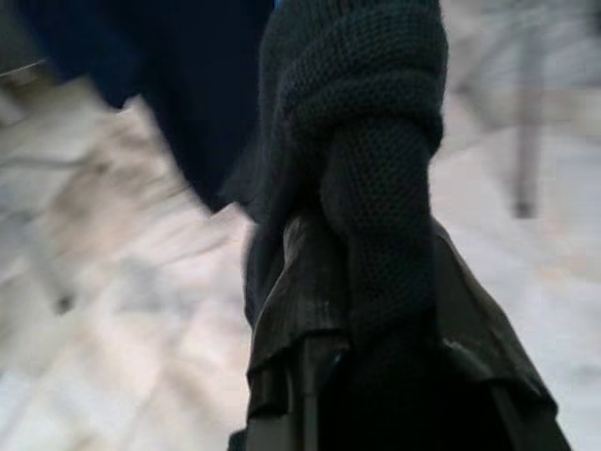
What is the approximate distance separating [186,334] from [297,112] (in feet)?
2.714

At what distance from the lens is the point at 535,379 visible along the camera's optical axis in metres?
0.062

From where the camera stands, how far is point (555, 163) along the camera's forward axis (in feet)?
2.612

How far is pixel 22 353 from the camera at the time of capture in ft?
2.864

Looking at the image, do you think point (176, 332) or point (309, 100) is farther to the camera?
point (176, 332)

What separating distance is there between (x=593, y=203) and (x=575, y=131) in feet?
0.565

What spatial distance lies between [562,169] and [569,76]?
253 millimetres

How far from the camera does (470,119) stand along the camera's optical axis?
0.874 meters

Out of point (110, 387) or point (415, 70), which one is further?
point (110, 387)

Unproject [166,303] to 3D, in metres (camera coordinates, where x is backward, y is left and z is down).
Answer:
(-0.844, 0.301, 0.180)

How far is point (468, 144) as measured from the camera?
849mm

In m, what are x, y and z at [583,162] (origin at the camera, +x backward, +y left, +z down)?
(-0.786, -0.596, -0.129)

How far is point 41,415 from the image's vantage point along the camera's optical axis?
80.4cm

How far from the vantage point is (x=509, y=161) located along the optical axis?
32.06 inches

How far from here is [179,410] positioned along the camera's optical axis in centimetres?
75.0

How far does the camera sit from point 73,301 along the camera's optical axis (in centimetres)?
89.6

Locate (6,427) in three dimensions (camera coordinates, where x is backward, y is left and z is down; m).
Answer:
(-0.810, 0.633, 0.440)

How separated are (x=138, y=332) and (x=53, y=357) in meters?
0.215

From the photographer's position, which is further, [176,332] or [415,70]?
[176,332]

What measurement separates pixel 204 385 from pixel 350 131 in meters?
0.807

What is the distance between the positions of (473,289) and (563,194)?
881 millimetres
